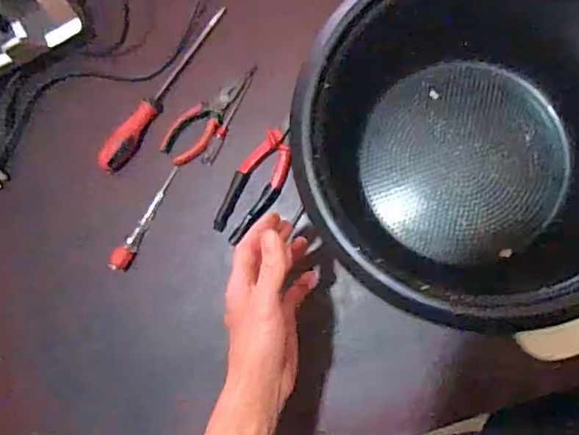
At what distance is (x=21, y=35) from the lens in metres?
0.699

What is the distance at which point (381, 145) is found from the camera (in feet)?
1.887

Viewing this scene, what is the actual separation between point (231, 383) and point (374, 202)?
23.2cm

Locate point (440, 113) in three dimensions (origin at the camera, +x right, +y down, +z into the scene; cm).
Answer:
(15.6, -10.7, 57.3)

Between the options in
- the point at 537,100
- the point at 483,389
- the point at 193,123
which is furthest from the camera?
the point at 193,123

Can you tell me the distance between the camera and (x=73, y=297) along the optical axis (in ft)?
2.488

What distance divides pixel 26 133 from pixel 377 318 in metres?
0.506

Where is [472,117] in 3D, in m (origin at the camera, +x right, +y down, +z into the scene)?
(0.186, -0.102, 0.567)

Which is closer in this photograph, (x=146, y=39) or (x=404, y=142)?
(x=404, y=142)

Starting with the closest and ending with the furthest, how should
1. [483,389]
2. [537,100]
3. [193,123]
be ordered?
[537,100] < [483,389] < [193,123]

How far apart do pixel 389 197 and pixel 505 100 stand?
0.151 metres

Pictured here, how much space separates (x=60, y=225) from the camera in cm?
75.5

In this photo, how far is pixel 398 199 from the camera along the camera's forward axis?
569 mm

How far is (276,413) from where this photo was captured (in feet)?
1.495

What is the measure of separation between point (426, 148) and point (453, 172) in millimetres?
37

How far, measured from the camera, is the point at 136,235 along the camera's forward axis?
691mm

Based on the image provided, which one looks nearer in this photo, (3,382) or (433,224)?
(433,224)

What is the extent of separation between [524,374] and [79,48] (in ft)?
2.199

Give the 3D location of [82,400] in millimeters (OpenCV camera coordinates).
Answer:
(-285, 252, 766)

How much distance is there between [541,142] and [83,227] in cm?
57.8

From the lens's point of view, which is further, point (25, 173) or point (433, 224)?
point (25, 173)

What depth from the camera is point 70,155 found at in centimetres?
73.7

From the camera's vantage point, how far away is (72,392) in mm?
762
